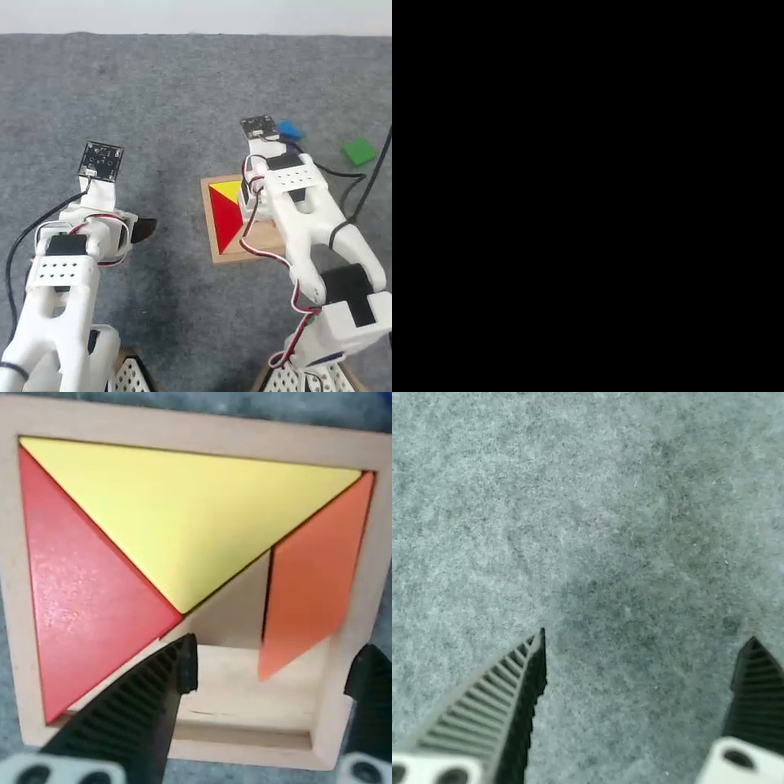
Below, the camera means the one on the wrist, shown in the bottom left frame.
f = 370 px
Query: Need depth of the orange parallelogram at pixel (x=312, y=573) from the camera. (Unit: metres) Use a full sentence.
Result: The camera sees the orange parallelogram at pixel (x=312, y=573) at a depth of 0.119 m.
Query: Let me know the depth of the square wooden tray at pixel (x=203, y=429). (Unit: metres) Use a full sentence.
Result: From the lens, the square wooden tray at pixel (x=203, y=429) is about 0.107 m away.
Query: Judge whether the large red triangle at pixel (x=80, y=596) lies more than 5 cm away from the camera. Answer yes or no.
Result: yes
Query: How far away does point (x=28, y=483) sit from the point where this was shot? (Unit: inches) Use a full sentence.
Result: From the lens, point (x=28, y=483) is about 4.6 in away.
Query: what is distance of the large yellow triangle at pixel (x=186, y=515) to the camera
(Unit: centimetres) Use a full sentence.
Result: Relative to the camera, the large yellow triangle at pixel (x=186, y=515) sits at a depth of 11.6 cm.
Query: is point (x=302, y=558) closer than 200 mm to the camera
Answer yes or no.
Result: yes
